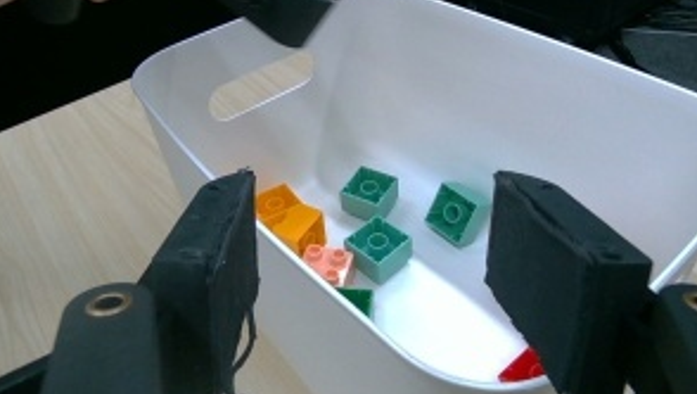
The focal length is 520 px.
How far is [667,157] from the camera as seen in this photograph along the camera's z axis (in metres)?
0.241

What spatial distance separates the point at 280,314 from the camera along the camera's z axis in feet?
0.786

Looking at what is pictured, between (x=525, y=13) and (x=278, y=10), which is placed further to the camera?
(x=525, y=13)

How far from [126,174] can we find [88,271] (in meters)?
0.107

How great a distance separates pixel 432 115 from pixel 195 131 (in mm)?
159

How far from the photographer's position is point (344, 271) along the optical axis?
318mm

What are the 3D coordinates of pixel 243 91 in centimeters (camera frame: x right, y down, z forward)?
(-11.0, -11.0, 52.8)

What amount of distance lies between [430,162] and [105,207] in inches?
10.33

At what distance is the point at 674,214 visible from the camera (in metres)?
0.244

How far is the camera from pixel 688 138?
0.229 metres

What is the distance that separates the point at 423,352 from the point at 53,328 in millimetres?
237

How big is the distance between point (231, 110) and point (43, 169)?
0.179 metres

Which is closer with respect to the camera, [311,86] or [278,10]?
[278,10]

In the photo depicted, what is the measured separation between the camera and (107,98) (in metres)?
0.537

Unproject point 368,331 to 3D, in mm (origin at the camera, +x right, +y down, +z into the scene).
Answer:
(6, 39, 151)

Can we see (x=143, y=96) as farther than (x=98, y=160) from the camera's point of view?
No

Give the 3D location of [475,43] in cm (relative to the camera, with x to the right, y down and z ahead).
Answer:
(7.4, -9.0, 30.1)

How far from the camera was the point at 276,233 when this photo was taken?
33.2 cm

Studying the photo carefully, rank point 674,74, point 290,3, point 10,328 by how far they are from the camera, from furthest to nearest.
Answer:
1. point 674,74
2. point 10,328
3. point 290,3

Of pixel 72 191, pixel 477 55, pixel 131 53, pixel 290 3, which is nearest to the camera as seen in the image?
pixel 290 3

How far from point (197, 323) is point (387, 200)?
0.297 metres

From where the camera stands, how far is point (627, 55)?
167.6cm

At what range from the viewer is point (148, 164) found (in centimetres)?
45.1
